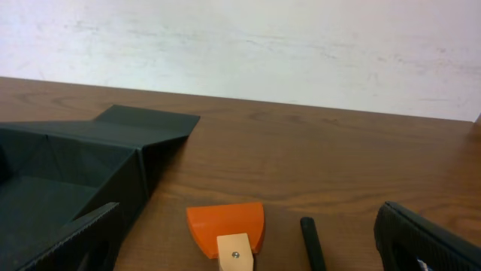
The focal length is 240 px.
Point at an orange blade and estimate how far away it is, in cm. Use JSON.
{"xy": [218, 220], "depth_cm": 28.5}
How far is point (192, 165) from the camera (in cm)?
38.5
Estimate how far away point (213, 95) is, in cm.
60.8
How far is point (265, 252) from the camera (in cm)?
26.7
